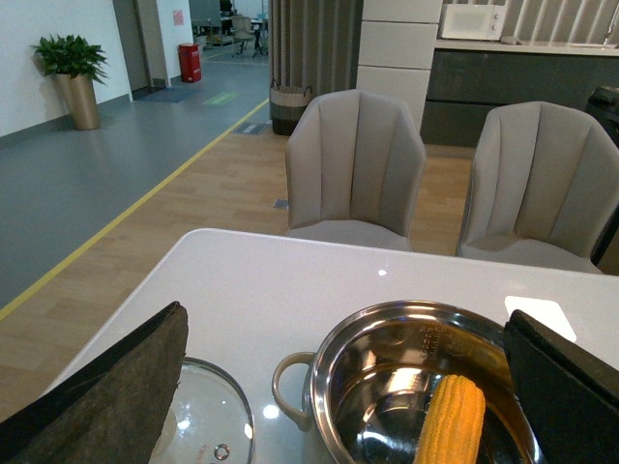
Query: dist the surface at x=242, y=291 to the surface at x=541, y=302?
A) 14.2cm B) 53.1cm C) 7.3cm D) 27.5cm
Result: B) 53.1cm
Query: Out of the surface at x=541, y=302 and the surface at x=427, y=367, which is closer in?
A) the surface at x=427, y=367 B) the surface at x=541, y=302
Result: A) the surface at x=427, y=367
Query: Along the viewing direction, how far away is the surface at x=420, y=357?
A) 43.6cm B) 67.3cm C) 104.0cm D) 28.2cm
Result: A) 43.6cm
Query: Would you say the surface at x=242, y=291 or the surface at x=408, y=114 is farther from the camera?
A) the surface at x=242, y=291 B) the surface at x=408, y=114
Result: B) the surface at x=408, y=114
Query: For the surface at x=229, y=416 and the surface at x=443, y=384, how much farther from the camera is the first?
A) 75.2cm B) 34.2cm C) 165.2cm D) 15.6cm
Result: D) 15.6cm
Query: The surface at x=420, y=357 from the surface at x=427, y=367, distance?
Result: 1.6cm
